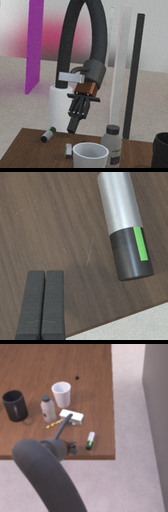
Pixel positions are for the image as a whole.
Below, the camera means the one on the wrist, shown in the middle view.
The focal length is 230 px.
What is the Euclidean distance between the battery at pixel [124, 224] and the spot at [21, 258] in centimetres? No need to be exact. 7
How long would a straight line from the spot at [139, 218] to the spot at [40, 231] be in centimetres? No need to be exact. 7
Give the depth of the spot at [139, 218] relative to the camera. Give it in centimetres. No need to be exact. 14
